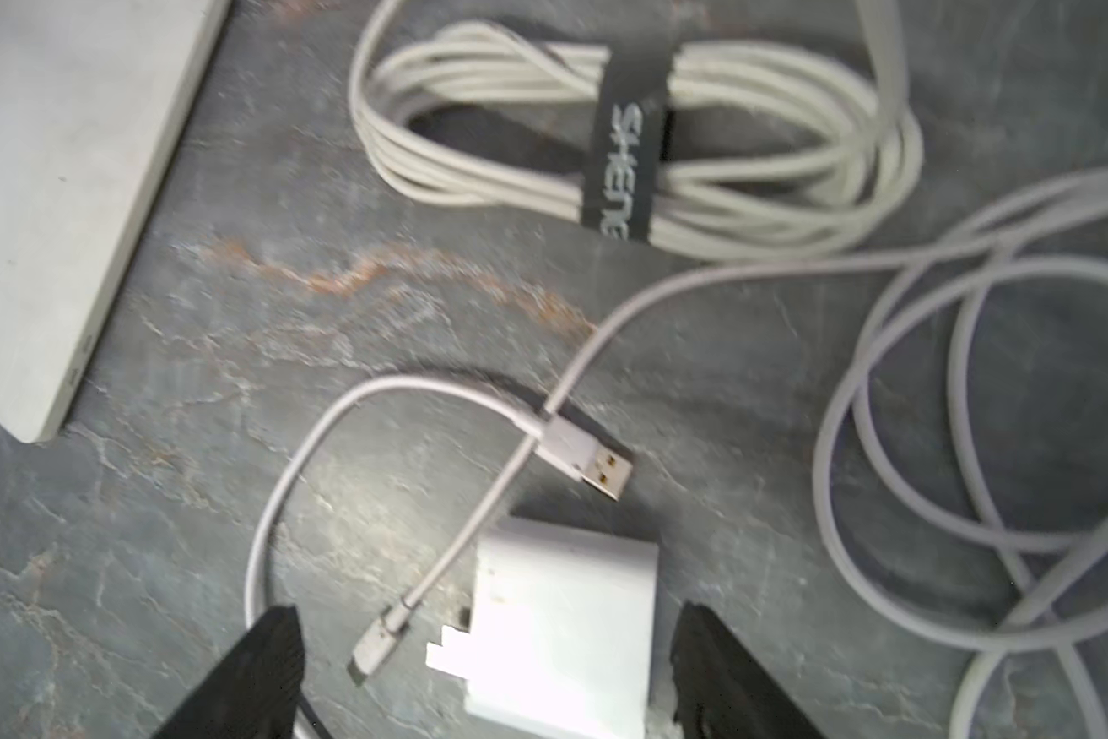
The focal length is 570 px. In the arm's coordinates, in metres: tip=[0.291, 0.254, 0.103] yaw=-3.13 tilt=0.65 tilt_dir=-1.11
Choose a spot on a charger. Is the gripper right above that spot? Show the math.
Charger: pixel (553, 653)
Where the gripper would land: (556, 545)
Error right in the image ≈ -0.001 m
Error up in the image ≈ -0.026 m
Image right, in the arm's axes = (cos(yaw), sin(yaw)) = (cos(-3.13), sin(-3.13)) = (-1.000, -0.012)
Image up, in the arm's axes = (-sin(yaw), cos(yaw)) = (0.012, -1.000)
Move = error right * image right + error up * image up = -0.001 * (-1.000, -0.012) + (-0.026) * (0.012, -1.000) = (0.001, 0.026) m
Target = tip + move = (0.291, 0.254) + (0.001, 0.026) = (0.292, 0.280) m
Distance to move = sqrt(0.001^2 + 0.026^2) = 0.026 m
Lined up (within 0.02 m)? 0.026 >= 0.02, so no
